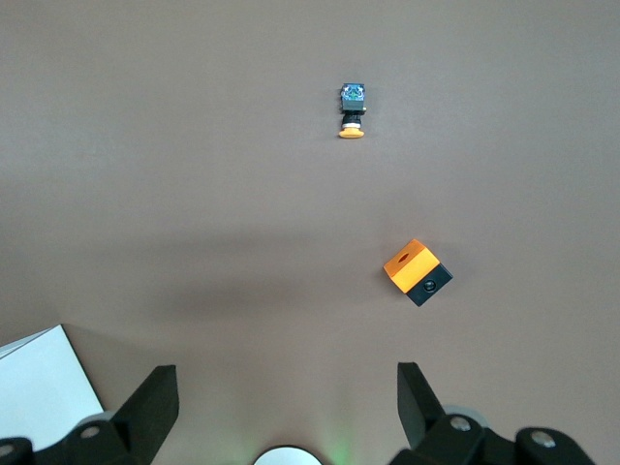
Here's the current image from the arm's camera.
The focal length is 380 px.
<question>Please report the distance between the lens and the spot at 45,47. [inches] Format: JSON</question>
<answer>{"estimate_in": 23.3}</answer>
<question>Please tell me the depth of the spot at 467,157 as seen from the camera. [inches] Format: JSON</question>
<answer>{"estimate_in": 23.9}</answer>
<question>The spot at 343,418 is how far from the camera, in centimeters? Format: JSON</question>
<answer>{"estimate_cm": 70.1}</answer>
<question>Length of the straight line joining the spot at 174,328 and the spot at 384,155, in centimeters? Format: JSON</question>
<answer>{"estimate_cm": 47.6}</answer>
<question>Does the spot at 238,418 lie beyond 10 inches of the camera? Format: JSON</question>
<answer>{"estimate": true}</answer>
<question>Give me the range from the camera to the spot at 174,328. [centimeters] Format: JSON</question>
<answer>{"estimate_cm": 67.4}</answer>
